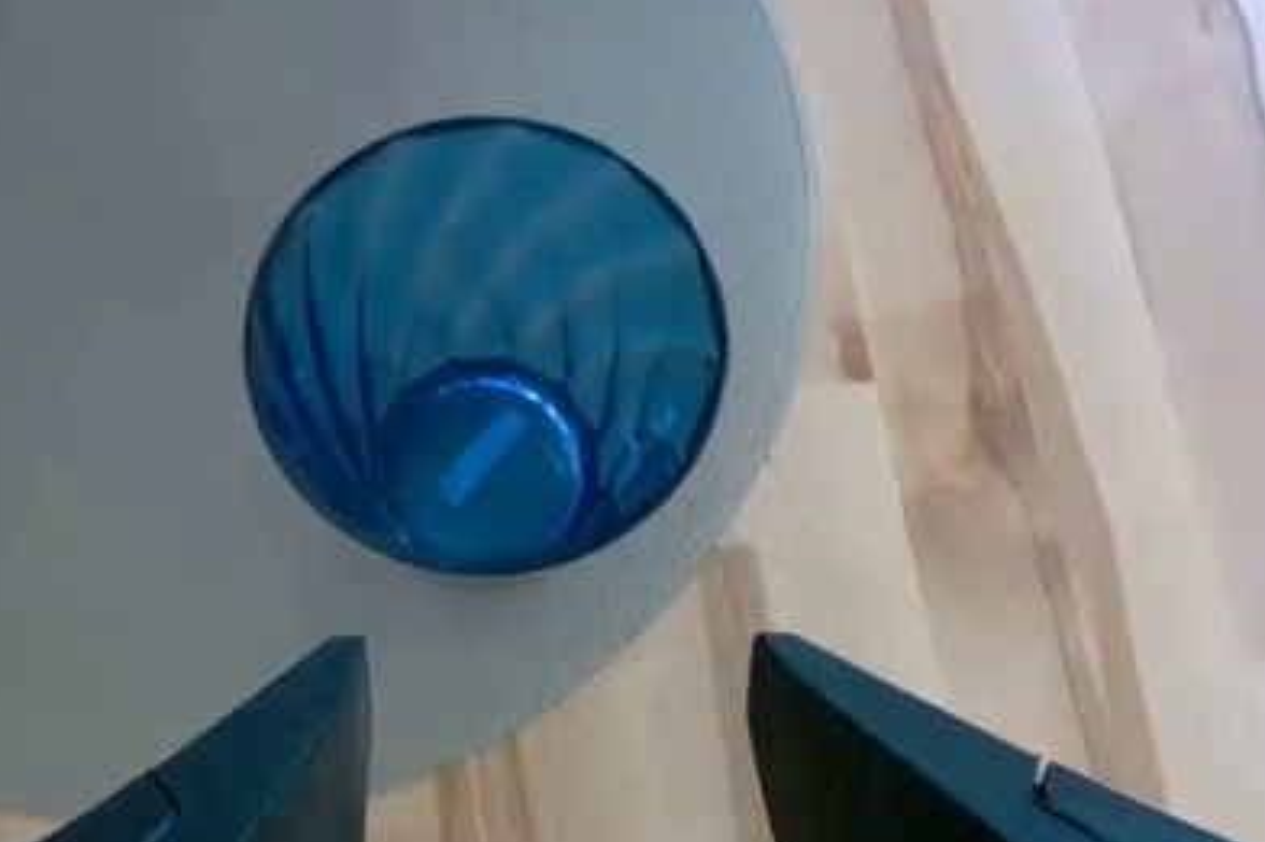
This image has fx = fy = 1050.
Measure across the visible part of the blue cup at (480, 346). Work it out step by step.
Physical size ≈ 8.7 cm
Edge pixels: (246, 346), (727, 346)
Size in the image = 727 - 246 = 481 px
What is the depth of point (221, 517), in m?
0.299
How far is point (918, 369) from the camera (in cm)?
31.1
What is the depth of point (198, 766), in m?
0.075
